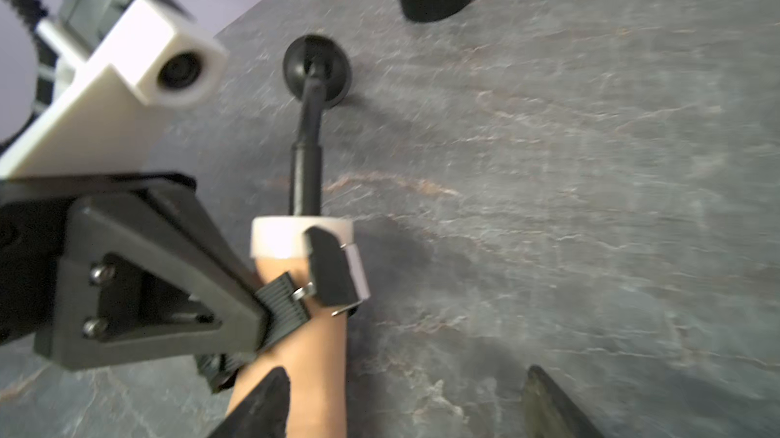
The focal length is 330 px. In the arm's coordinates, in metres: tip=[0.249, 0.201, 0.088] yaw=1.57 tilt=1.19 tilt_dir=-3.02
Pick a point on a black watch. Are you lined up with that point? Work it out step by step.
Black watch: at (282, 308)
Spot straight below the gripper: (455, 433)
Error right in the picture ≈ -0.054 m
Error up in the picture ≈ 0.032 m
Picture right, in the arm's axes = (cos(yaw), sin(yaw)) = (cos(1.57), sin(1.57)) = (0.001, 1.000)
Picture up, in the arm's axes = (-sin(yaw), cos(yaw)) = (-1.000, 0.001)
Move = error right × picture right + error up × picture up = -0.054 × (0.001, 1.000) + 0.032 × (-1.000, 0.001) = (-0.032, -0.054) m
Goal = tip + move = (0.249, 0.201) + (-0.032, -0.054) = (0.217, 0.147) m
Length of the move = √((-0.032)² + (-0.054)²) = 0.063 m
Lined up (within 0.02 m)? 0.063 ≥ 0.02, so no
